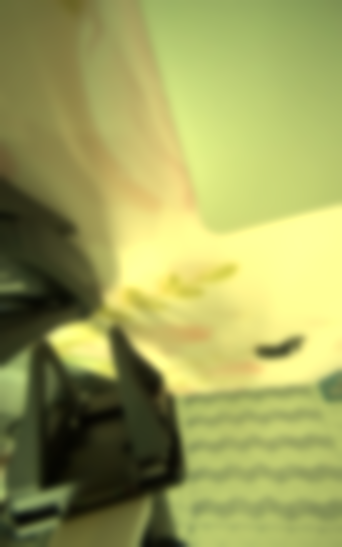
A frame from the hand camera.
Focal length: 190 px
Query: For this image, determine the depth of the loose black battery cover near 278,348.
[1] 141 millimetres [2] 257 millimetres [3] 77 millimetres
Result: 2
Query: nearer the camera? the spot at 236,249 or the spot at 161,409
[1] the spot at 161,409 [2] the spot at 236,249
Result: 2
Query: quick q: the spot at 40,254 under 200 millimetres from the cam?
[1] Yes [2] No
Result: 1
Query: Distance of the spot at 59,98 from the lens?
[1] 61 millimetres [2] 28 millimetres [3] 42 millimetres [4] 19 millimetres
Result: 1
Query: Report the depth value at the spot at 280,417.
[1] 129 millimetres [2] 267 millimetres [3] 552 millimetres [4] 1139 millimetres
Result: 3
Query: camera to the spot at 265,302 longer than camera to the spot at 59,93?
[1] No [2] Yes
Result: 2
